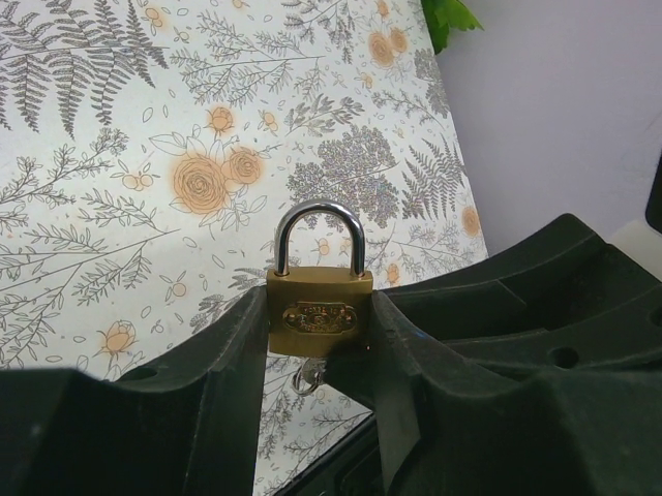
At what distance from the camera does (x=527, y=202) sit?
52.4 centimetres

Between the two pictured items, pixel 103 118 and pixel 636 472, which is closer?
pixel 636 472

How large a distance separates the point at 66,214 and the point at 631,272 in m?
0.284

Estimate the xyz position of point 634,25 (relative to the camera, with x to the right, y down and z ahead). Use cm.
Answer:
(31.3, -22.7, 40.3)

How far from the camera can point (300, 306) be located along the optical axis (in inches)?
5.44

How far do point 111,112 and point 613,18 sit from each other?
485 millimetres

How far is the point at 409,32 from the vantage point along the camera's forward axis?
19.21 inches

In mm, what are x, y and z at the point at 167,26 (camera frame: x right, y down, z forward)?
(-112, -163, 290)

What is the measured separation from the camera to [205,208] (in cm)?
29.2

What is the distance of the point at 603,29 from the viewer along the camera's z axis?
1.379ft

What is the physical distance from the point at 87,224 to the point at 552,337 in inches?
9.79

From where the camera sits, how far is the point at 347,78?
40.7 cm

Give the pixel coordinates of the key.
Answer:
[307, 378]

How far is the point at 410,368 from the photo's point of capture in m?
0.079

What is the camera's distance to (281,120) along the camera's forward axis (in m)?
0.347

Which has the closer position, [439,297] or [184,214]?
[439,297]

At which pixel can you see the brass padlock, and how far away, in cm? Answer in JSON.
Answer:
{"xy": [317, 302], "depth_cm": 13.7}

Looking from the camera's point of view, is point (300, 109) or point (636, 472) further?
point (300, 109)

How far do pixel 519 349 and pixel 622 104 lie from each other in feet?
1.396
